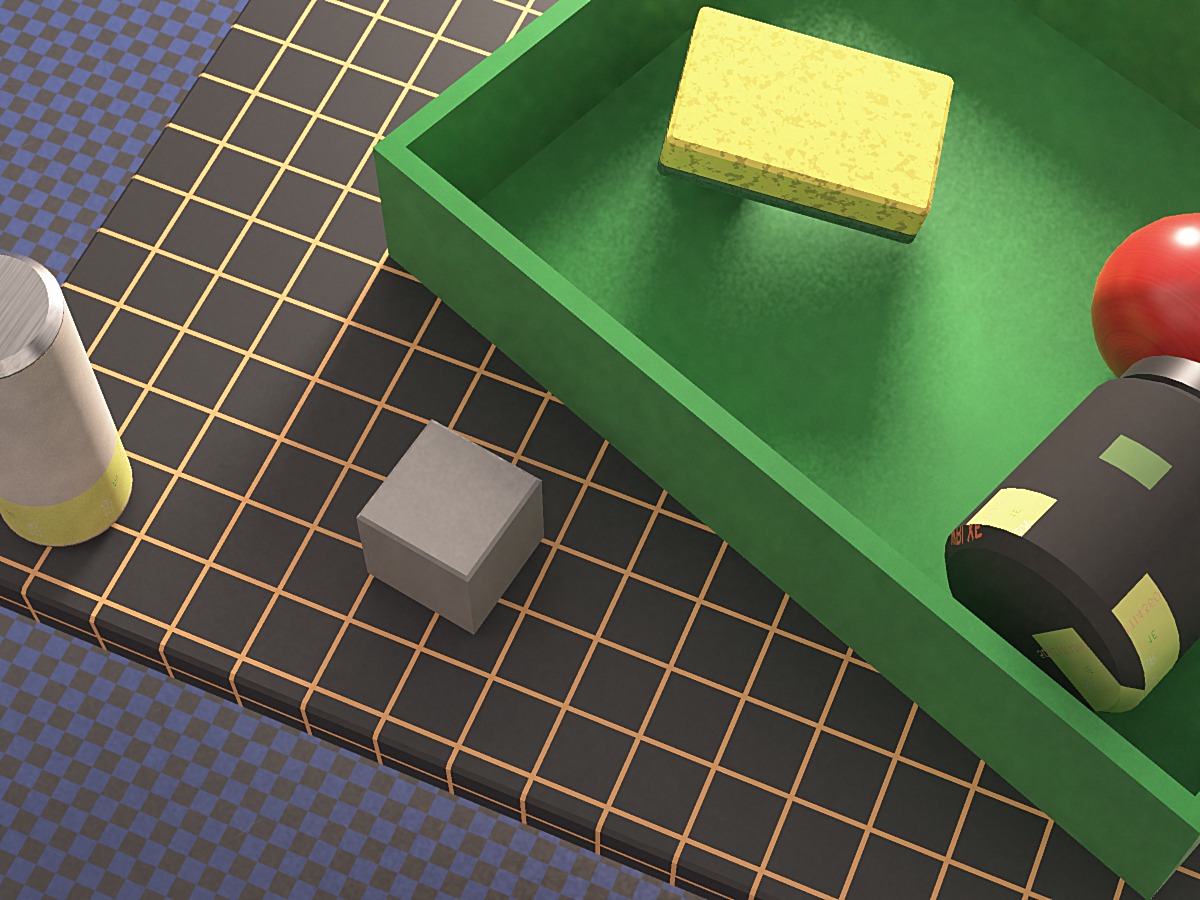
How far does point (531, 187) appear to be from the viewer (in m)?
0.914

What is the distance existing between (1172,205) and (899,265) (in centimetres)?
12.3

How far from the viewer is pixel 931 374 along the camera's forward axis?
2.854 feet

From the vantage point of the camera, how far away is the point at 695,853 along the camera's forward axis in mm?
775

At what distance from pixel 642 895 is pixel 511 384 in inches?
25.57

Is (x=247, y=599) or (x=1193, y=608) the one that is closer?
(x=1193, y=608)

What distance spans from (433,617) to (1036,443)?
25.0 cm

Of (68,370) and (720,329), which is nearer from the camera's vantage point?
(68,370)

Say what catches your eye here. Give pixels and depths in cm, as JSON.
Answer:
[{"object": "sponge", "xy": [807, 126], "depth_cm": 85.7}]

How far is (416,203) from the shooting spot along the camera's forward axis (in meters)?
0.840

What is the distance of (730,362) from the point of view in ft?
2.862

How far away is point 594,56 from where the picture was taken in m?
0.905

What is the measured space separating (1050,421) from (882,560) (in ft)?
0.481

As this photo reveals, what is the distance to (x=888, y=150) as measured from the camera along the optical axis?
0.858m

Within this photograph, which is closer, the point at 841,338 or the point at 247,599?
the point at 247,599

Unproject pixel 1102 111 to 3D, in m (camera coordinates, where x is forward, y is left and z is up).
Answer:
(0.935, -0.220, 0.148)

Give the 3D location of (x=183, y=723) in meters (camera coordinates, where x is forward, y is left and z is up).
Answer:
(1.487, 0.290, -0.191)

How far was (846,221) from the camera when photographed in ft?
2.836
